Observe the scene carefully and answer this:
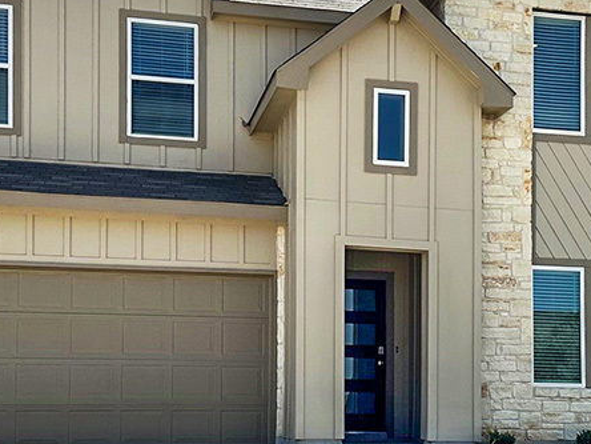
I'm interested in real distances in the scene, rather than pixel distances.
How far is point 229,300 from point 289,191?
1.56 metres

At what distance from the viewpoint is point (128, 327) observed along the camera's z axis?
1465cm

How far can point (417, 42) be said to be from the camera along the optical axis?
14281mm

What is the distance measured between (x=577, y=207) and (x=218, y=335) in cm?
440

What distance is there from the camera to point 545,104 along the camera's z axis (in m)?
15.0

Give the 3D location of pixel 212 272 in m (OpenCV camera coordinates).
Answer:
(-0.94, 0.57, 14.78)

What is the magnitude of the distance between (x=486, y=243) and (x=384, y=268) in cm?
130

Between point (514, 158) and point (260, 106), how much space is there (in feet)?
9.76

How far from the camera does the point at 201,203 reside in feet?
46.4

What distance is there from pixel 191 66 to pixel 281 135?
1.39 meters

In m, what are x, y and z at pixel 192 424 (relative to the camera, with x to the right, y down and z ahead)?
(-1.16, 2.28, 14.72)

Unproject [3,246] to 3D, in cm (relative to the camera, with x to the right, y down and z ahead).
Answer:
(-317, 26, 1422)

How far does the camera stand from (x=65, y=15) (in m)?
14.9

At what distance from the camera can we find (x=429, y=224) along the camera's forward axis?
46.5 feet

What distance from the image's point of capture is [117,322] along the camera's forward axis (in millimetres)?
14630

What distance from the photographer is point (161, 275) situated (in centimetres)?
1475

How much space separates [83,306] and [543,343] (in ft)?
17.2

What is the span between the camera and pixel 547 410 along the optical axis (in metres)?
14.6
